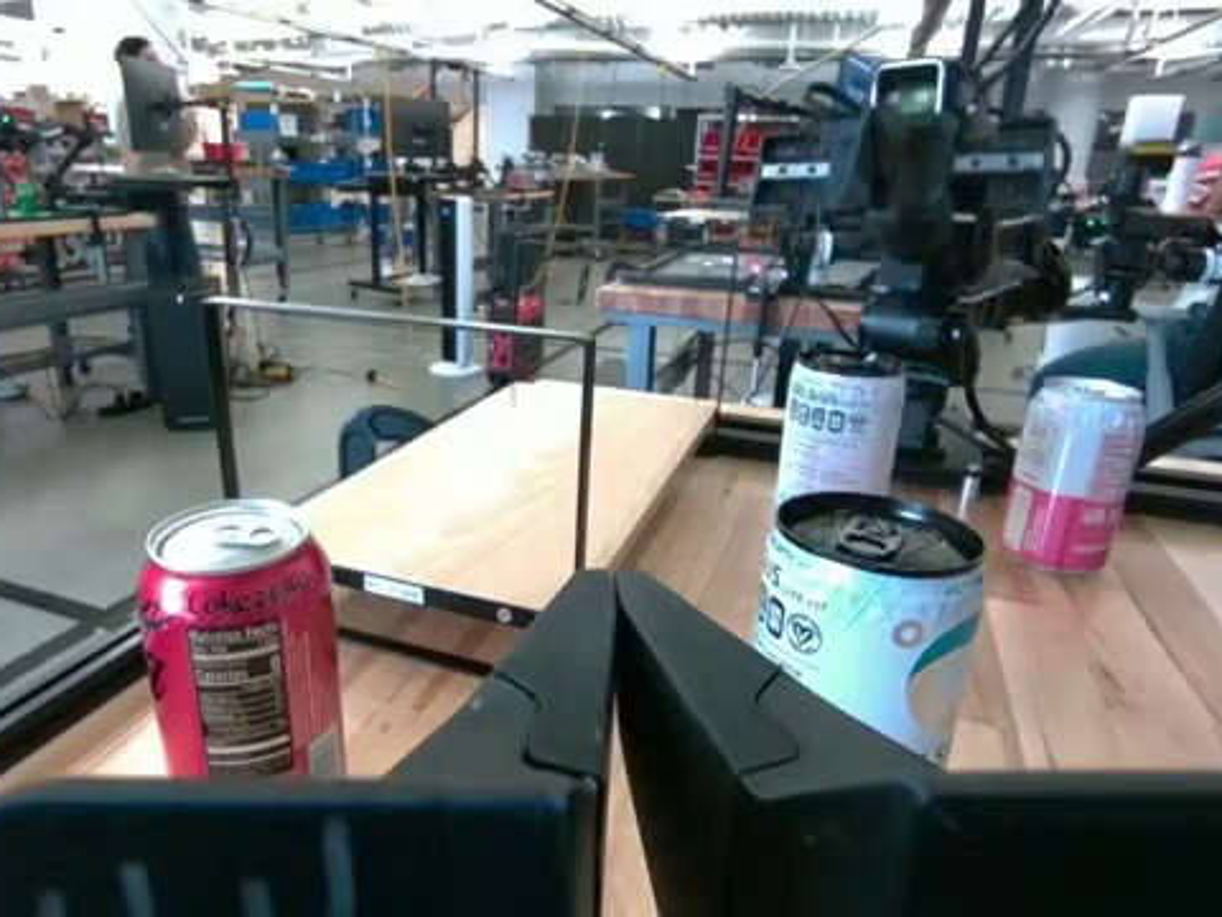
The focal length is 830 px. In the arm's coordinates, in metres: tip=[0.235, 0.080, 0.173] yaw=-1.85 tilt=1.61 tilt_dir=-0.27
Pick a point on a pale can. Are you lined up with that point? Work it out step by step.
Pale can: pixel (871, 576)
Where the gripper would land if lowered straight down: below the picture
Gap right in the picture ~ 0.072 m
Gap up in the picture ~ 0.088 m
Picture right, in the arm's axes = (cos(yaw), sin(yaw)) = (cos(-1.85), sin(-1.85)) = (-0.276, -0.961)
Picture up, in the arm's axes = (-sin(yaw), cos(yaw)) = (0.961, -0.276)
Move = gap right * picture right + gap up * picture up = 0.072 * (-0.276, -0.961) + 0.088 * (0.961, -0.276) = (0.065, -0.093) m
Target = tip + move = (0.235, 0.080) + (0.065, -0.093) = (0.300, -0.013) m
Distance to move = sqrt(0.065**2 + (-0.093)**2) = 0.113 m
Lined up (within 0.02 m)? 0.113 >= 0.02, so no
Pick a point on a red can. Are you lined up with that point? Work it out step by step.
Red can: pixel (238, 625)
Where the gripper would land if lowered straight down: below the picture
Gap right in the picture ~ -0.107 m
Gap up in the picture ~ 0.137 m
Picture right, in the arm's axes = (cos(yaw), sin(yaw)) = (cos(-1.85), sin(-1.85)) = (-0.276, -0.961)
Picture up, in the arm's axes = (-sin(yaw), cos(yaw)) = (0.961, -0.276)
Move = gap right * picture right + gap up * picture up = -0.107 * (-0.276, -0.961) + 0.137 * (0.961, -0.276) = (0.161, 0.065) m
Target = tip + move = (0.235, 0.080) + (0.161, 0.065) = (0.396, 0.145) m
Distance to move = sqrt(0.161**2 + 0.065**2) = 0.174 m
Lined up (within 0.02 m)? 0.174 >= 0.02, so no
